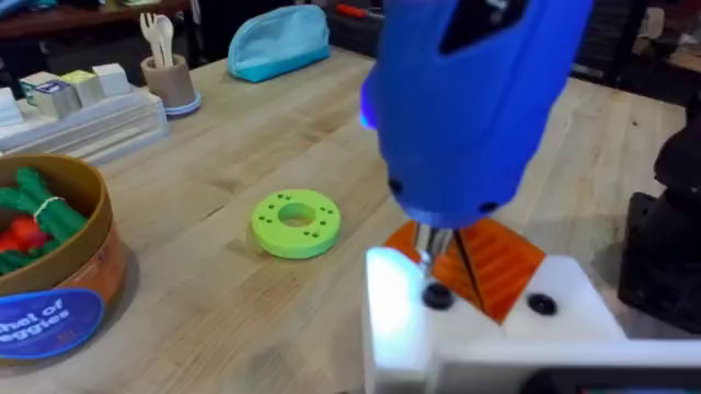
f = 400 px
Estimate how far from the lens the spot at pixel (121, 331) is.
About 12.1 in

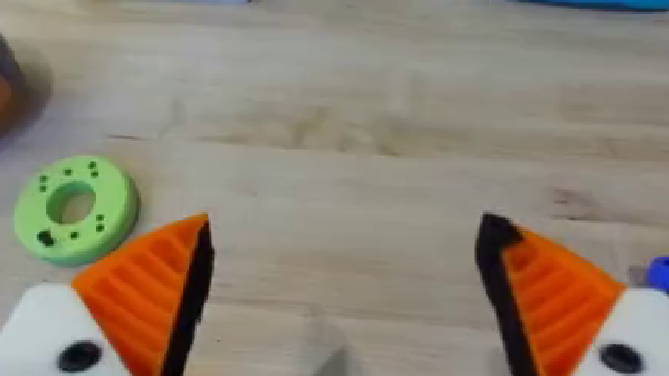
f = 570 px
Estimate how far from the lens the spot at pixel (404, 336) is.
About 15.5 in

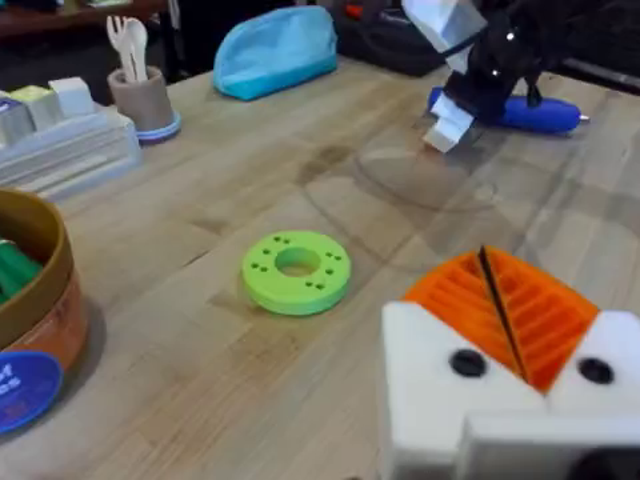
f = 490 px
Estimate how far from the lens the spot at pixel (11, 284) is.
About 11.4 in

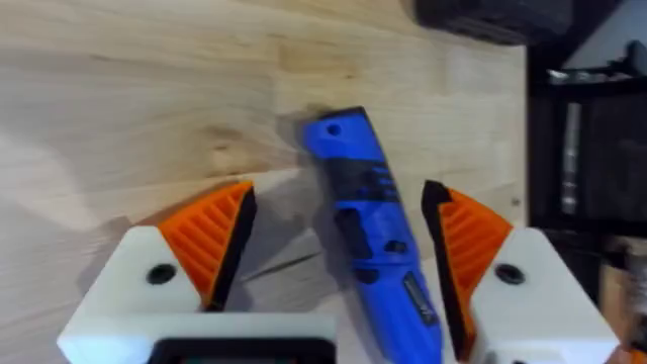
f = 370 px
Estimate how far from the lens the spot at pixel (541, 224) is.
About 46.7 in

